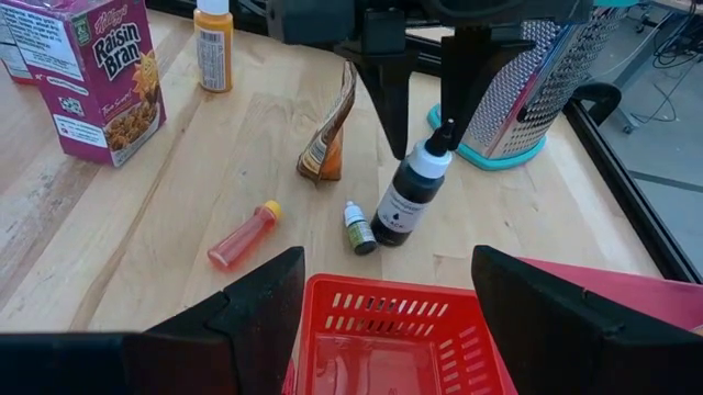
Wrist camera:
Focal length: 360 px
### how far sideways is the small red tube near x=231, y=250 from the tool tip
(in centimetres) No need to be exact.
Left 10 centimetres

### How would you describe where the grater near x=533, y=87 is, relative to the fingers, on all three gripper axes? (in centimetres) No need to be exact.
Right 16 centimetres, up 4 centimetres and forward 27 centimetres

### Depth reading at the Raisin Bran carton near x=84, y=38? (in centimetres) No need to be exact.
21 centimetres

### From fingertips to the dark bottle near x=419, y=179, what's the distance? (in centimetres) No need to be exact.
16 centimetres

### Compared with the jaws, is the Raisin Bran carton near x=84, y=38 on the left or the right?
Left

### Along the gripper's axis, how far is the small red tube near x=231, y=250 ahead of the jaws? (in centimetres) No need to be exact.
13 centimetres

